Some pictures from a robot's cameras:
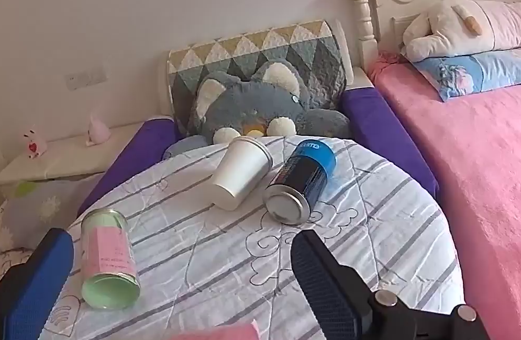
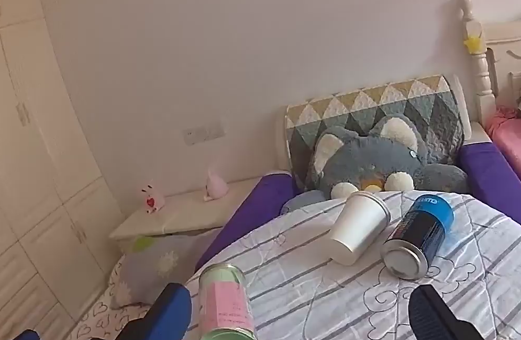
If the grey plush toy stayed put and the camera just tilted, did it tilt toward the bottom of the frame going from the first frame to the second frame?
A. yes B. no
B.
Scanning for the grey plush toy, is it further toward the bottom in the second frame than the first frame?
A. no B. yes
B.
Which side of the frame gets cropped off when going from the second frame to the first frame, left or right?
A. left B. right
A.
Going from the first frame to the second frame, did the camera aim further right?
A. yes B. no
B.
